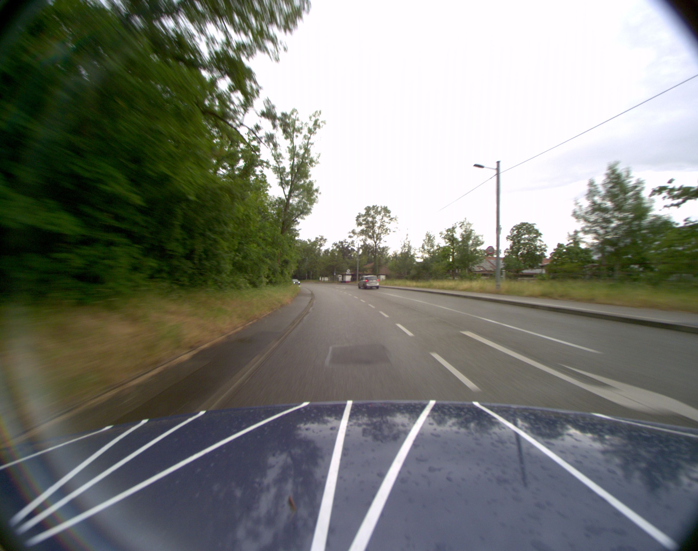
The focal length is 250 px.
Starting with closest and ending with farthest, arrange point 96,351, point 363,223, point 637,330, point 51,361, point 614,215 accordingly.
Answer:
point 51,361
point 96,351
point 637,330
point 614,215
point 363,223

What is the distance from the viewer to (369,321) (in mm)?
9046

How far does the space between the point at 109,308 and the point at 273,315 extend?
17.9 ft

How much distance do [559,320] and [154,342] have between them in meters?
10.7

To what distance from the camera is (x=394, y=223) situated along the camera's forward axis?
5167 cm

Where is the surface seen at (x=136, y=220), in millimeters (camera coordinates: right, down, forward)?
(-4862, -1306, 5569)

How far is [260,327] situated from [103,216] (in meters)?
4.50

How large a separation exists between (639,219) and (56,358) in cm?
2187

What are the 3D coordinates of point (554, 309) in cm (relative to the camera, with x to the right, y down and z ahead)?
(759, 118, 913)

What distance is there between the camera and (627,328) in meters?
6.45

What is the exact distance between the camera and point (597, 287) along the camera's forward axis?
1288cm

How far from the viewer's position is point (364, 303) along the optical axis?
15.4 m

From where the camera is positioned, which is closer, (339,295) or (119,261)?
(119,261)

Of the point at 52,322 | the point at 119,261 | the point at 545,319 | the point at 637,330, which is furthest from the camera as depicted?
the point at 545,319

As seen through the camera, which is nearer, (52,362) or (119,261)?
(52,362)

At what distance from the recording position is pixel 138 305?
17.6 ft

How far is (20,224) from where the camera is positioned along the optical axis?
3.60 meters

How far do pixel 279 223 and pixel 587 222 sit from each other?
73.5 feet

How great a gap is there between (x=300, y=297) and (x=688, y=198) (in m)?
45.6

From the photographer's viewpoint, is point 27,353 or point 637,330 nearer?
point 27,353

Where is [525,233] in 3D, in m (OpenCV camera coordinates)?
(39.41, -10.08, 55.11)

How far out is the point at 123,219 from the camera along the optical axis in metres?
5.22

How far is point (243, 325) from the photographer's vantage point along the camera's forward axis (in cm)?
730
